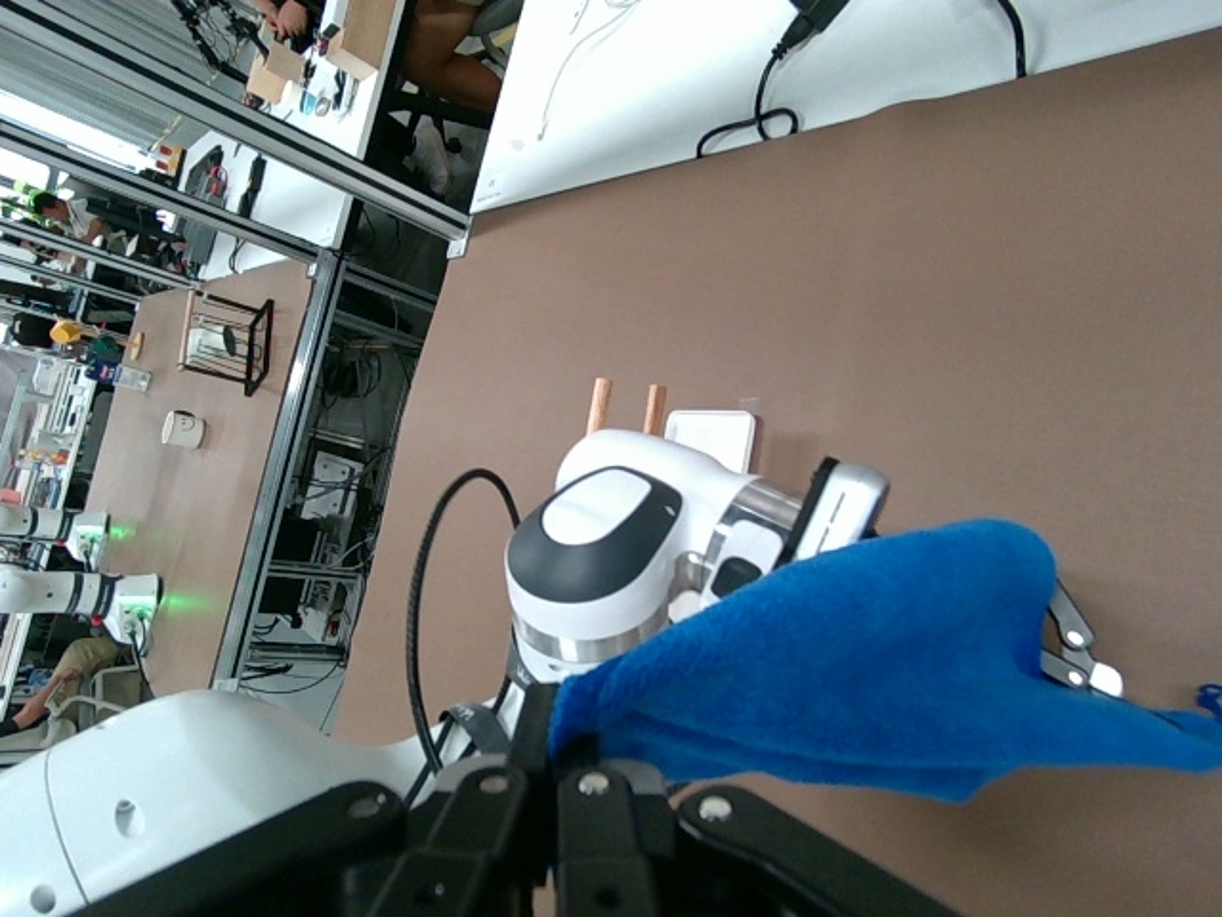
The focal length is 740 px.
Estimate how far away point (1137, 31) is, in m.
0.515
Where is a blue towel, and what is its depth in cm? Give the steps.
Pixel: (875, 663)
Edges: (862, 542), (892, 787)
Size in the image = sqrt((892 - 862)**2 + (787 - 542)**2) = 247 px
Physical size ~ 7.0 cm
Distance = focal length * physical size / size in the image = 740 * 7.0 / 247 = 21.0 cm
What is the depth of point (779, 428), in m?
0.665
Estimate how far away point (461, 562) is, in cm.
98.7
